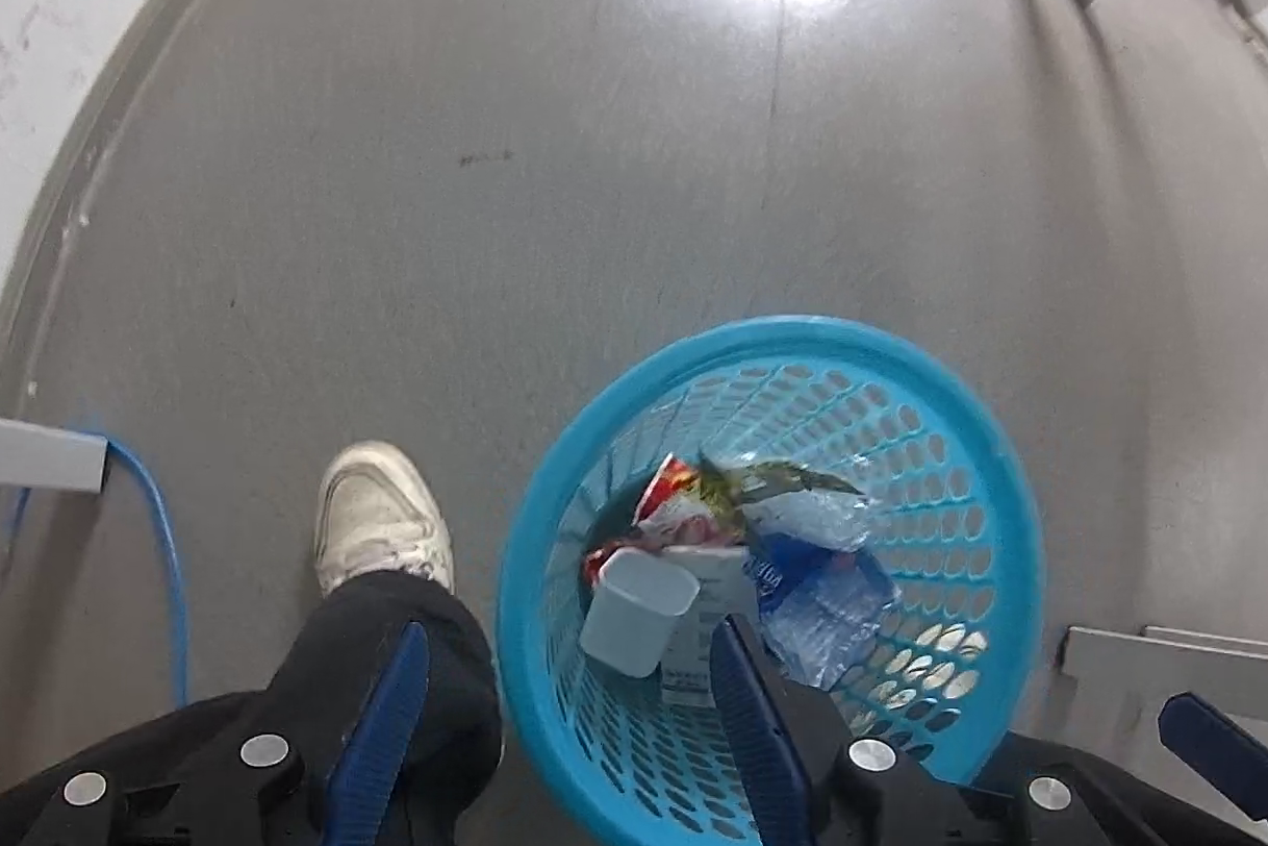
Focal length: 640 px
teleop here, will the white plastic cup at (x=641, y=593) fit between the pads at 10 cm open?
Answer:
yes
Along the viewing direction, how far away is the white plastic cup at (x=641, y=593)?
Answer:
around 0.400 m
